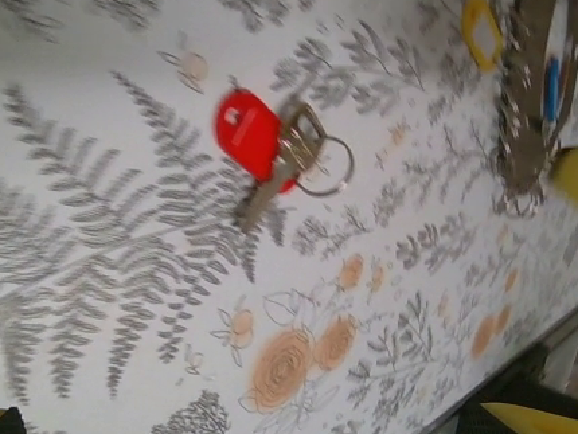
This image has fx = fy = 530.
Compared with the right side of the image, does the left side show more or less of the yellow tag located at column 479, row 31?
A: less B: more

A: less

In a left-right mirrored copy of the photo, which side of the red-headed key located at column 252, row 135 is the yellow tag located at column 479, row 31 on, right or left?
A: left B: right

A: left

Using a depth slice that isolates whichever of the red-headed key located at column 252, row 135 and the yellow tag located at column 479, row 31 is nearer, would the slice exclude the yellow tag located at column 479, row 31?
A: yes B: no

A: yes

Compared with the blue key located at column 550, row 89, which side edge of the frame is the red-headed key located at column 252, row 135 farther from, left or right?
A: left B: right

B: right

